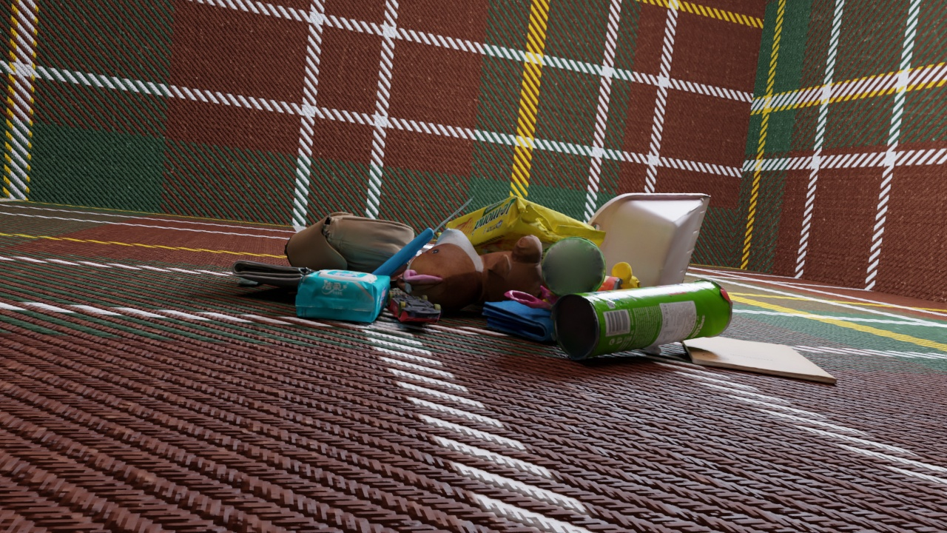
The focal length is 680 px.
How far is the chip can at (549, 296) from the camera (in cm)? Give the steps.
Edge pixels: (508, 299), (630, 268)
Physical span across the view ≈ 18.7 cm
Apparent span = √((630 − 508)² + (299 − 268)²) = 126 px
Distance from the camera = focal length × physical span / apparent span = 680 × 18.7 / 126 = 100.9 cm
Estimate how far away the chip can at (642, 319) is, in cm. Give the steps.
Edge pixels: (554, 329), (732, 310)
Physical span across the view ≈ 20.0 cm
Apparent span = √((732 − 554)² + (329 − 310)²) = 179 px
Distance from the camera = focal length × physical span / apparent span = 680 × 20.0 / 179 = 76.0 cm
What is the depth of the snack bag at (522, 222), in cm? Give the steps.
Edge pixels: (447, 225), (605, 234)
Physical span across the view ≈ 24.3 cm
Apparent span = √((605 − 447)² + (234 − 225)²) = 158 px
Distance from the camera = focal length × physical span / apparent span = 680 × 24.3 / 158 = 104.6 cm
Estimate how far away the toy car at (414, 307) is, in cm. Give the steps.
Edge pixels: (387, 300), (438, 320)
Physical span across the view ≈ 6.4 cm
Apparent span = √((438 − 387)² + (320 − 300)²) = 55 px
Distance from the camera = focal length × physical span / apparent span = 680 × 6.4 / 55 = 79.1 cm
